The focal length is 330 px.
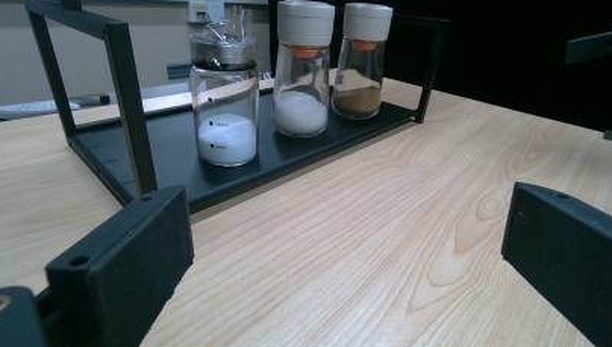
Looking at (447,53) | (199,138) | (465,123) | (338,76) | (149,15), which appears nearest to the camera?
(199,138)

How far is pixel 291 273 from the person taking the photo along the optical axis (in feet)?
0.819

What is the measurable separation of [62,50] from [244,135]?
4.793 ft

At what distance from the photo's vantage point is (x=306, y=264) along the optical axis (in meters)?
0.259

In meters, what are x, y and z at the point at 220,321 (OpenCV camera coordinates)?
(-0.055, 0.095, 0.211)

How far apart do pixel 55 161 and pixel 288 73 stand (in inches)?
11.37

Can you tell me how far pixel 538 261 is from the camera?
0.286 feet

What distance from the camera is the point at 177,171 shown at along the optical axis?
1.139 ft

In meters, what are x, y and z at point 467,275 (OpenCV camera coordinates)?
(0.128, 0.081, 0.257)

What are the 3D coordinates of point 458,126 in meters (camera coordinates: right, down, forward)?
(0.257, -0.079, 0.550)

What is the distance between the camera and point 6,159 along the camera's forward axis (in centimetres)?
37.6

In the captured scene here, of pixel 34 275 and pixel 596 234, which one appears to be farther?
pixel 34 275

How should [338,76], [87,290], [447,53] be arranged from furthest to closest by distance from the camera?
[447,53] > [338,76] > [87,290]

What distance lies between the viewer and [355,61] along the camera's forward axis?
46.8 cm

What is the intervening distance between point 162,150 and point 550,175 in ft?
1.579

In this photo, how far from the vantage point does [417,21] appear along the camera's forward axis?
0.469m

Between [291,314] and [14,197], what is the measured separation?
0.292m

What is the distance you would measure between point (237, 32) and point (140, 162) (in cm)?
15.1

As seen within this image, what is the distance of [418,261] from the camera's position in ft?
0.878

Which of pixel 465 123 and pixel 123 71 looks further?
pixel 465 123

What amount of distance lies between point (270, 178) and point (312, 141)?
100 millimetres

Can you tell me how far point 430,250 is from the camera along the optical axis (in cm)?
27.9

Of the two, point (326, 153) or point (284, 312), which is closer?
point (284, 312)
